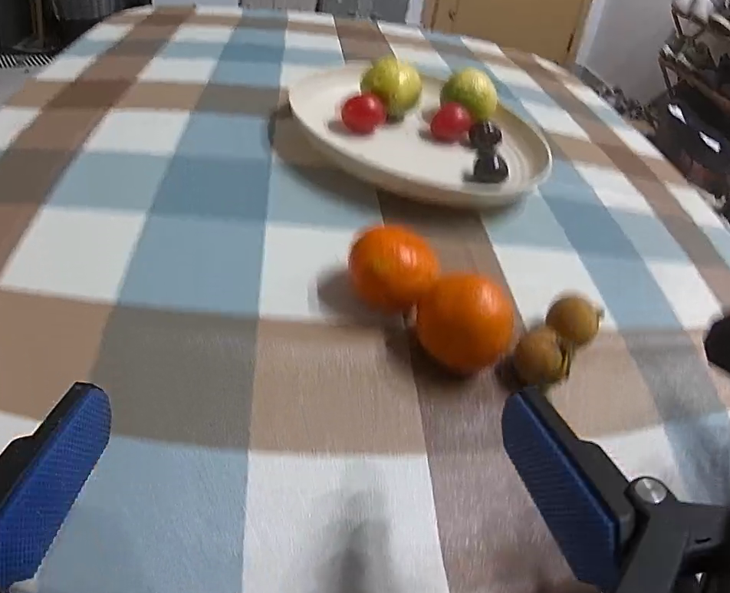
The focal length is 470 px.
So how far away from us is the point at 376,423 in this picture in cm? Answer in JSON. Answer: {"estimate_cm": 17.8}
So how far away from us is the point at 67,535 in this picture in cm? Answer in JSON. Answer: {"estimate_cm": 11.8}
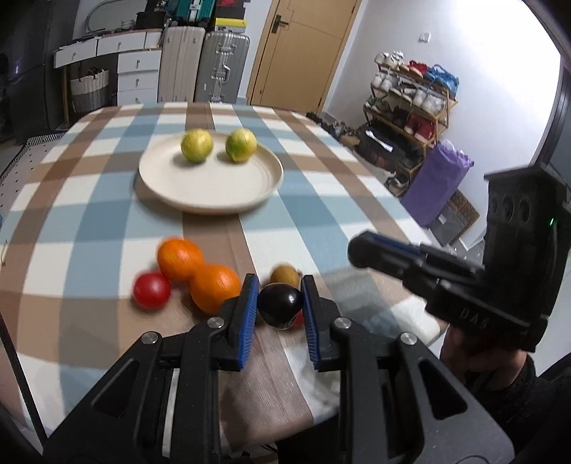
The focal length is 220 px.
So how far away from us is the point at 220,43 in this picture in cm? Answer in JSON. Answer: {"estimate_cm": 114.7}
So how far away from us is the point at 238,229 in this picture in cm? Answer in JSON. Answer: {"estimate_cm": 23.8}
